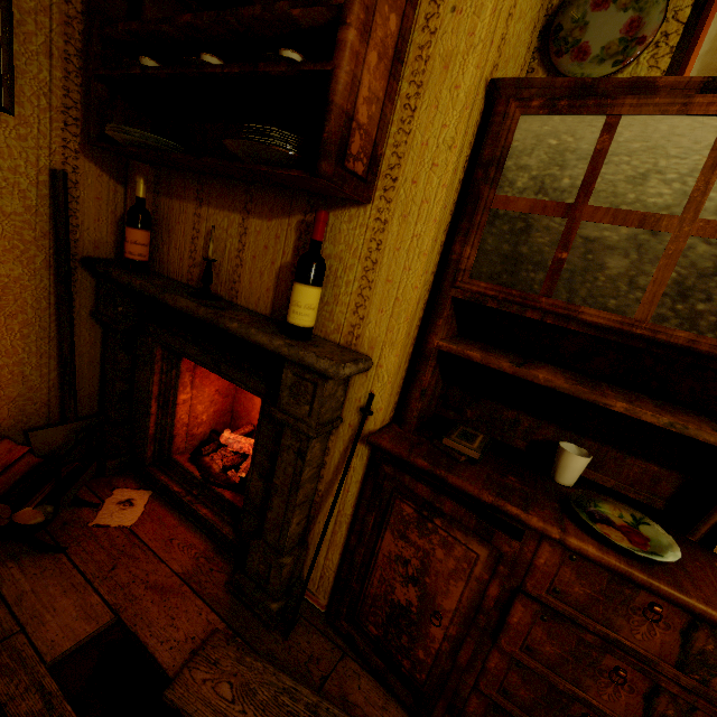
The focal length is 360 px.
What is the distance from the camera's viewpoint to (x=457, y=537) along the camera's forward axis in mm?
1193

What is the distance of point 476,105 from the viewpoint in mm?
1149

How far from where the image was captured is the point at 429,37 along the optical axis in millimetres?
1132

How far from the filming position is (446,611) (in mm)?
1237

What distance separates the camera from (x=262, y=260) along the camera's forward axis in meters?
1.58

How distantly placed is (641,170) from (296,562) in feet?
6.17

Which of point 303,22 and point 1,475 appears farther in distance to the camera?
point 1,475

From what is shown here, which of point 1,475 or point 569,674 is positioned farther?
point 1,475

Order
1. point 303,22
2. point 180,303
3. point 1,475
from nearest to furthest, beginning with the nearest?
point 303,22
point 180,303
point 1,475

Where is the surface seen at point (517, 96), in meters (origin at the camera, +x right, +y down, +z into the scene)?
(0.50, -0.82, 1.12)

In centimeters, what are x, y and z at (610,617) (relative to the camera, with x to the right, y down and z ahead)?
(74, 77, 106)

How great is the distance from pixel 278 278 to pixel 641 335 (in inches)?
51.0

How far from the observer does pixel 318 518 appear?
160cm

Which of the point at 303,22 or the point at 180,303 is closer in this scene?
the point at 303,22

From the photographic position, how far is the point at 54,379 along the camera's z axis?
6.70 feet

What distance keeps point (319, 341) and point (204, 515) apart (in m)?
1.25

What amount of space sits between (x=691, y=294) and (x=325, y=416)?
1.15m

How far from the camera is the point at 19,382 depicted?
1910 mm

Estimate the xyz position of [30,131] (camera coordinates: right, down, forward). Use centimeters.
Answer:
(-149, -103, 163)

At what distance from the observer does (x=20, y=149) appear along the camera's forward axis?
1620 millimetres

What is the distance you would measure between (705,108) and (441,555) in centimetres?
146

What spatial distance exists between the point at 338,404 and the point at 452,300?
595mm

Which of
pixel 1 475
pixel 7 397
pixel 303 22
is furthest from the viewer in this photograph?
pixel 7 397
